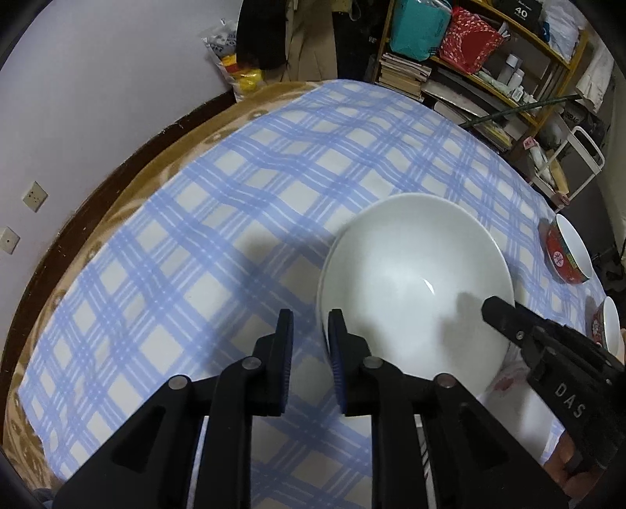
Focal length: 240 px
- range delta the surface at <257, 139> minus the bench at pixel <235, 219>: 5.7 cm
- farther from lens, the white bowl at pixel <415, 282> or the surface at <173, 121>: the surface at <173, 121>
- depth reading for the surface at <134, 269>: 18.3 cm
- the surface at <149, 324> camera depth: 15.6 cm
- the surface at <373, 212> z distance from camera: 13.5 cm
